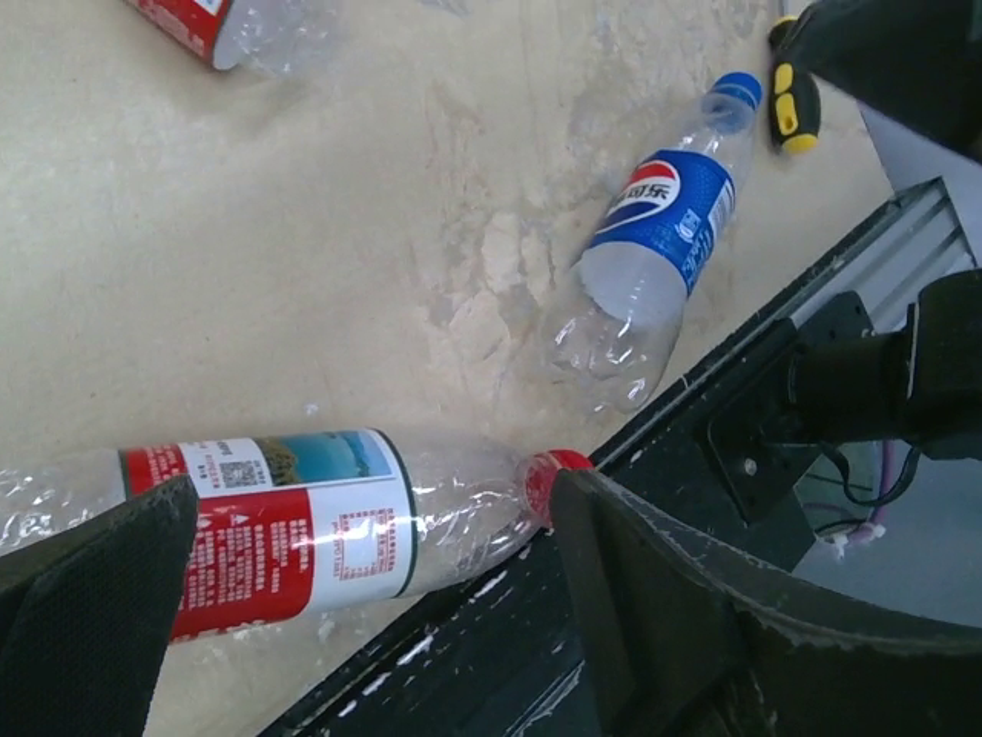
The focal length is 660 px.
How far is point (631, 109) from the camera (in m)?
0.398
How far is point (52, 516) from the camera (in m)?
0.179
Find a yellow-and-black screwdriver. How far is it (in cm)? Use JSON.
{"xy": [792, 100], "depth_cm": 44.5}
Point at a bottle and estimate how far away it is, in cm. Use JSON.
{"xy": [355, 515], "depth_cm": 21.3}
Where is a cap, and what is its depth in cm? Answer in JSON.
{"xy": [738, 85], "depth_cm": 38.1}
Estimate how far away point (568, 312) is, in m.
0.304
